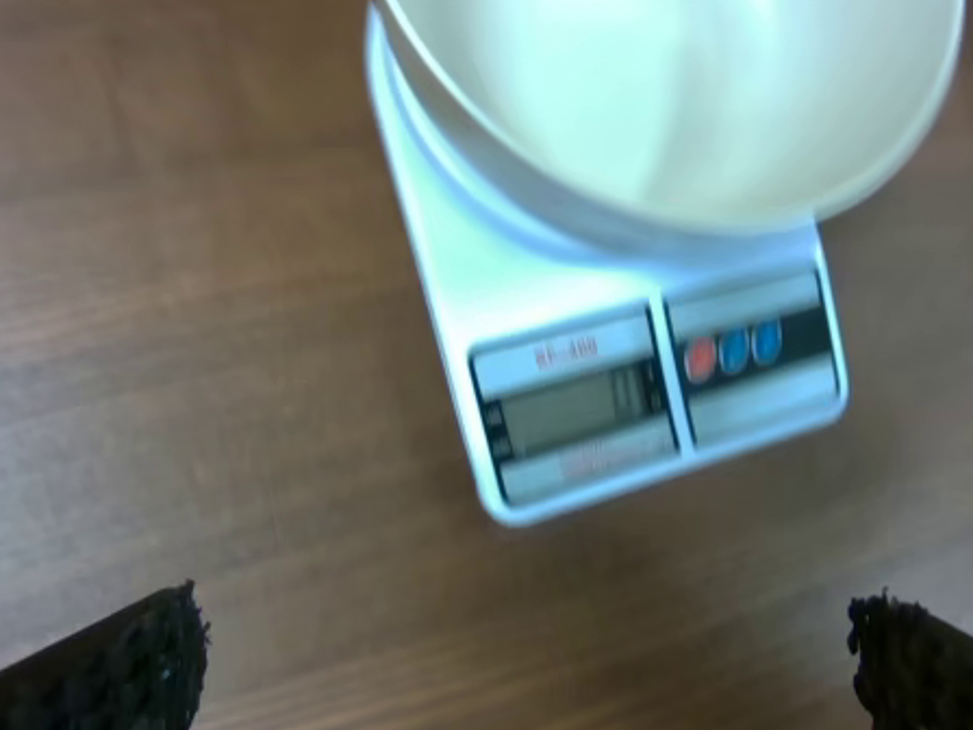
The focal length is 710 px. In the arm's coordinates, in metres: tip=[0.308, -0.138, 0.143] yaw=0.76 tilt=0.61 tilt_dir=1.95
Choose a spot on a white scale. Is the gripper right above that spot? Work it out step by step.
White scale: pixel (639, 366)
Where the gripper would land: (430, 525)
Gap right in the image ≈ 0.069 m
Gap up in the image ≈ 0.056 m
Image right, in the arm's axes = (cos(yaw), sin(yaw)) = (cos(0.76), sin(0.76)) = (0.725, 0.689)
Image up, in the arm's axes = (-sin(yaw), cos(yaw)) = (-0.689, 0.725)
Move = gap right × image right + gap up × image up = 0.069 × (0.725, 0.689) + 0.056 × (-0.689, 0.725) = (0.011, 0.088) m
New position = tip + move = (0.308, -0.138) + (0.011, 0.088) = (0.319, -0.050) m
Length of the move = √(0.011² + 0.088²) = 0.089 m
Lined up (within 0.02 m)? 0.089 ≥ 0.02, so no
